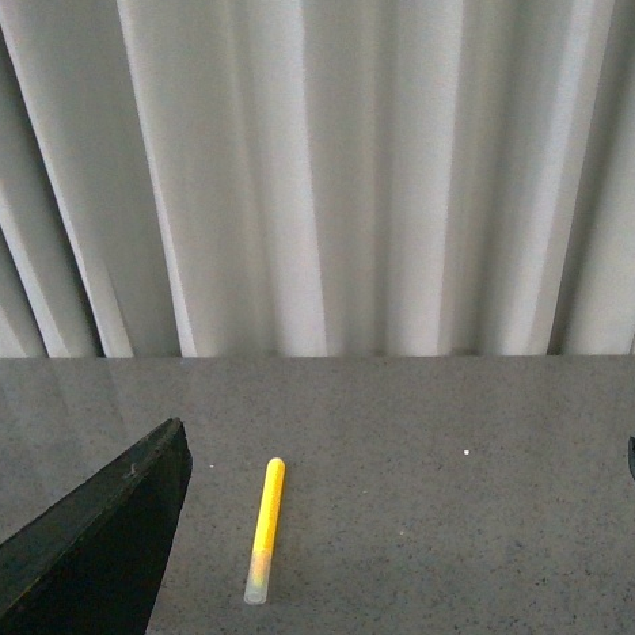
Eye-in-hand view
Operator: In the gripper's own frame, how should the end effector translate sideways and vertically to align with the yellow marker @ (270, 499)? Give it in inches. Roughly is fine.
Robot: 3in to the left / 12in down
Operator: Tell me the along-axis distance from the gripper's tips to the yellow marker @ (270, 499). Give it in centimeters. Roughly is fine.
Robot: 24cm
